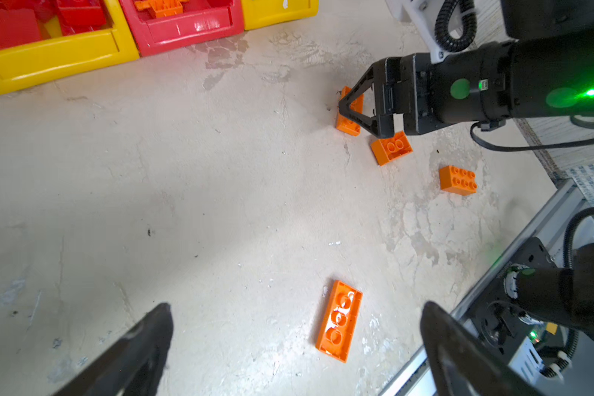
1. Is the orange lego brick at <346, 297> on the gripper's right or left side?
Right
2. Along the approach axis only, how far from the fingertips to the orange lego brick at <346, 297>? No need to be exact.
12 cm
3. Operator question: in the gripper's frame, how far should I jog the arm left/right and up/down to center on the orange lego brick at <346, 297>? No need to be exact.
5 cm to the right, 15 cm down
